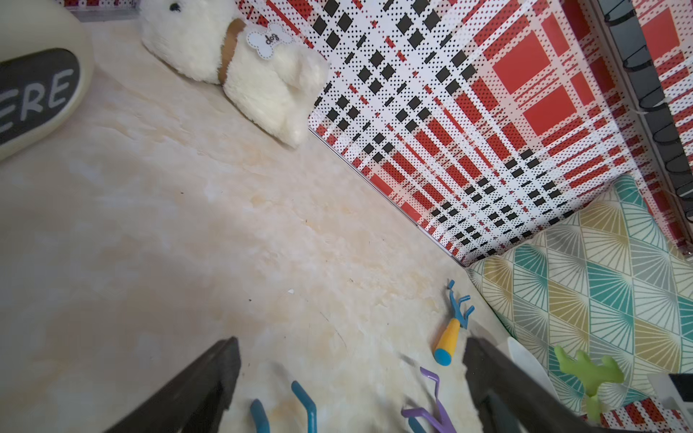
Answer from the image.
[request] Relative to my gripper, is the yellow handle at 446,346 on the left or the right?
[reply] Right
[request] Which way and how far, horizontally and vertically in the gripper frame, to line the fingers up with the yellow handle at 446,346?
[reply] 14.8 cm right; 25.1 cm down
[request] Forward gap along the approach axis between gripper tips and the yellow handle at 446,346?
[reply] 18.6 cm
